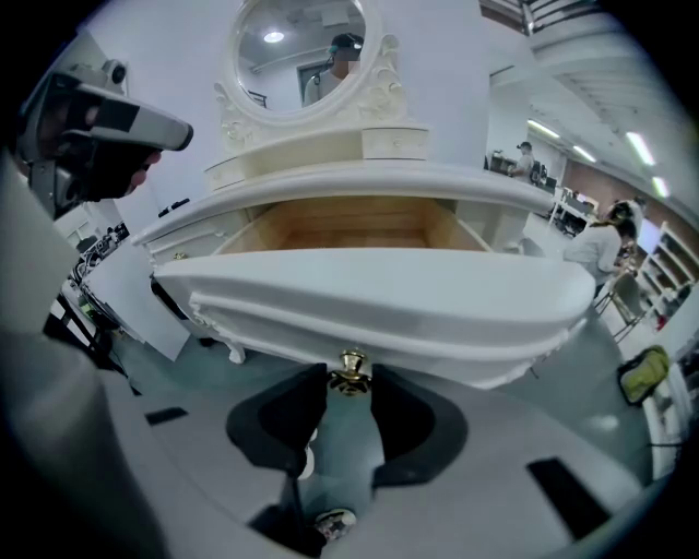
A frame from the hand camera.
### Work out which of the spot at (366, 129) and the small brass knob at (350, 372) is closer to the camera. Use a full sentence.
Weighing the spot at (366, 129) against the small brass knob at (350, 372) for camera distance, the nearer is the small brass knob at (350, 372).

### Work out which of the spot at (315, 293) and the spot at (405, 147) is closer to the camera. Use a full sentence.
Weighing the spot at (315, 293) against the spot at (405, 147) for camera distance, the nearer is the spot at (315, 293).

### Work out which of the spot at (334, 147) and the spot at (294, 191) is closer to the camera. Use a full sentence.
Weighing the spot at (334, 147) against the spot at (294, 191) for camera distance, the nearer is the spot at (294, 191).

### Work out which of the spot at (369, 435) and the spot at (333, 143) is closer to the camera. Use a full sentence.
Weighing the spot at (369, 435) against the spot at (333, 143) for camera distance, the nearer is the spot at (333, 143).

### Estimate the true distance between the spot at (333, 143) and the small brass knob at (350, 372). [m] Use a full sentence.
A string stretched from the spot at (333, 143) to the small brass knob at (350, 372) would measure 0.564 meters.

